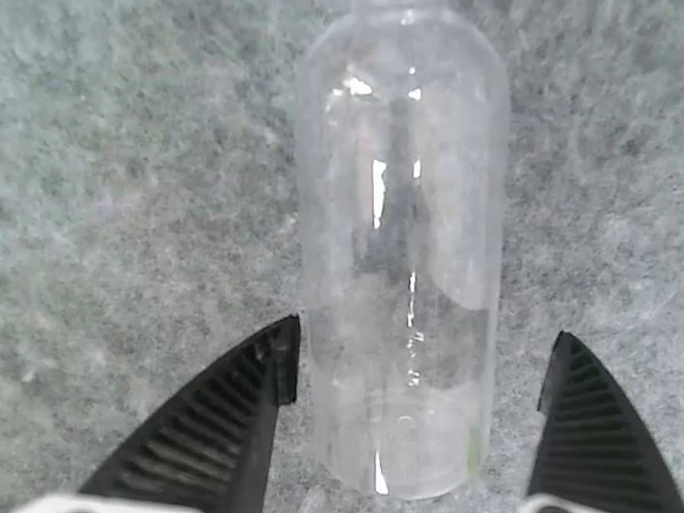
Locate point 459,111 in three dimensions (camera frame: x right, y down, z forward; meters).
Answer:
(0.026, -0.032, 0.122)

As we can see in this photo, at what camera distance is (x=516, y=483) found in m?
0.172

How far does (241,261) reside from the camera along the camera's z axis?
14.0 cm

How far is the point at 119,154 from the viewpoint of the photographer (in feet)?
0.422

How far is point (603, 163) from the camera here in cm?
14.1

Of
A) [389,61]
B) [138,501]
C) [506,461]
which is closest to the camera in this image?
[138,501]

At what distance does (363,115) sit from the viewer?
0.119 m

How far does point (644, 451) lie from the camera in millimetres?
93

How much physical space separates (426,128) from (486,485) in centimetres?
11.3

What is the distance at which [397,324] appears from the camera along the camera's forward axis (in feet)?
0.449

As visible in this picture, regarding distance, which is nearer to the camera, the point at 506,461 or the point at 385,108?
the point at 385,108

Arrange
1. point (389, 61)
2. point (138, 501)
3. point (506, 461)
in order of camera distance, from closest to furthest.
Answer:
point (138, 501) → point (389, 61) → point (506, 461)

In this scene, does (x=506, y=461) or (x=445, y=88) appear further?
(x=506, y=461)

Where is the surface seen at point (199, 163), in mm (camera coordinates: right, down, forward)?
(-34, -22, 131)

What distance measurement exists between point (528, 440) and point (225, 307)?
9.8 cm

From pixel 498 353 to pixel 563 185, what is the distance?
0.162 feet

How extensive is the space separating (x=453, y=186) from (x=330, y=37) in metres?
0.044

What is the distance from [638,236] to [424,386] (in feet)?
0.229

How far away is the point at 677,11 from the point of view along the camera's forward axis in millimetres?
130

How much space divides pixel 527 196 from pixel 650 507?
79 mm

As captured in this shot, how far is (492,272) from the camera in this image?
147mm

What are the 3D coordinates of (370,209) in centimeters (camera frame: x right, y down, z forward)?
(0.7, -1.1, 12.7)

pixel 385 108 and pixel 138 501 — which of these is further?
pixel 385 108
